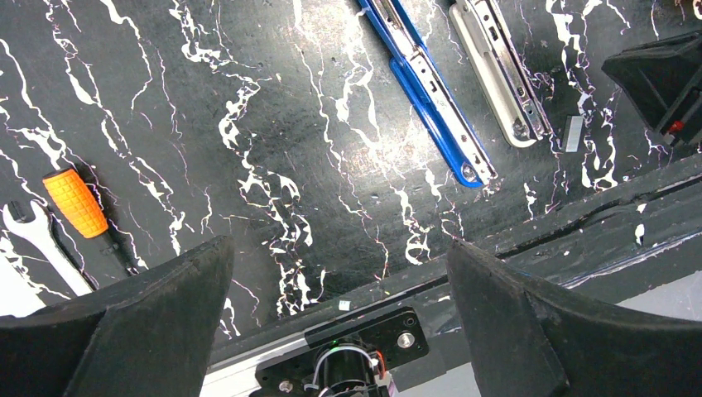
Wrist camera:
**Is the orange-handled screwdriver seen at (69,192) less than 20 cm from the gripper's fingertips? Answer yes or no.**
no

